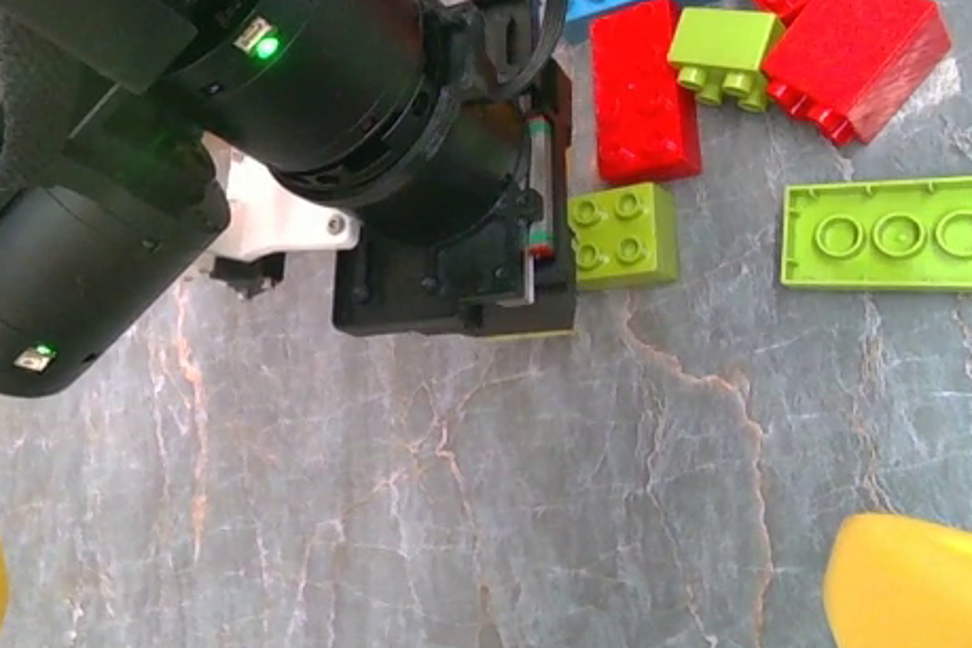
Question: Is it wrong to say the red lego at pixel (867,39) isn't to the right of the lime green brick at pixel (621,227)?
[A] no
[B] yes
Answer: [B]

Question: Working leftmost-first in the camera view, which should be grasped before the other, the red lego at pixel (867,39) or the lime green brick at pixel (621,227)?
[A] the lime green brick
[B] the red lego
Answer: [A]

